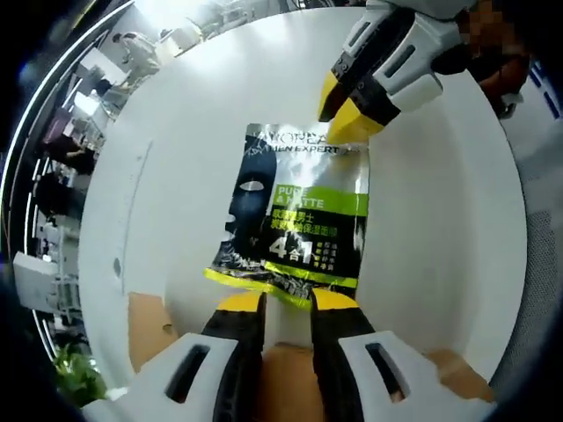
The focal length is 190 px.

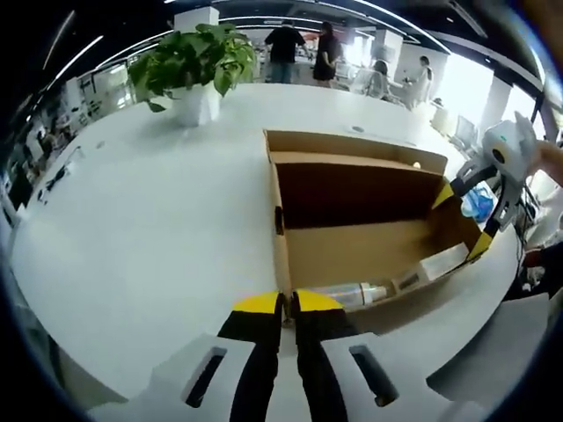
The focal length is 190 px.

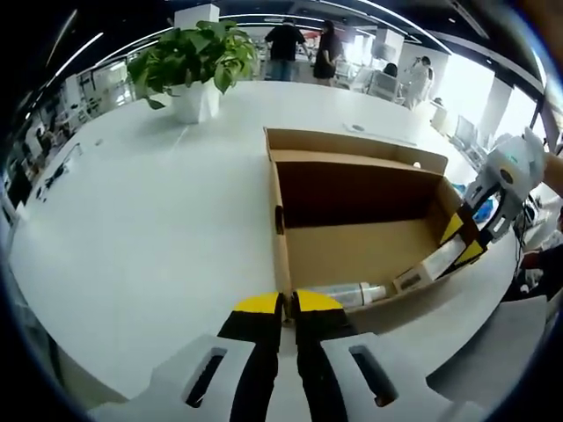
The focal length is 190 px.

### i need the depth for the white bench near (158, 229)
22.2 centimetres

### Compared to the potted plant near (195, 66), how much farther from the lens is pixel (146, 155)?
4.7 centimetres

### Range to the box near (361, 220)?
26.5 centimetres

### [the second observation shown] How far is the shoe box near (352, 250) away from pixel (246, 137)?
33.4 centimetres

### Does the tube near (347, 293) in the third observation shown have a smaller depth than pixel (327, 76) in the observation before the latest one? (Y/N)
Y

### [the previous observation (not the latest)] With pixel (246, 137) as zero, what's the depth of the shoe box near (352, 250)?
-17.1 centimetres

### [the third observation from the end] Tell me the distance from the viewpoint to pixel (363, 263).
12.7 centimetres

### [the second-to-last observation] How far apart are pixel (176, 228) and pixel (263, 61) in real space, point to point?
310.9 centimetres

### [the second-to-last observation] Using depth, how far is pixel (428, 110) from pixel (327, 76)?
284.9 centimetres

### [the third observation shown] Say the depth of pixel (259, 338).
6.5 centimetres

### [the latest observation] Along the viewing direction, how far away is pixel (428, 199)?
26.6 centimetres

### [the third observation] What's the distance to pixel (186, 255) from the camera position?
20.5 centimetres

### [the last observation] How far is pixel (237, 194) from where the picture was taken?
27.9 centimetres

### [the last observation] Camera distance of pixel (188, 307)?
16.5 centimetres

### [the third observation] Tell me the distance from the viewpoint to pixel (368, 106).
70.7 centimetres

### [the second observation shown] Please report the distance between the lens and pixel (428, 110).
291.3 centimetres

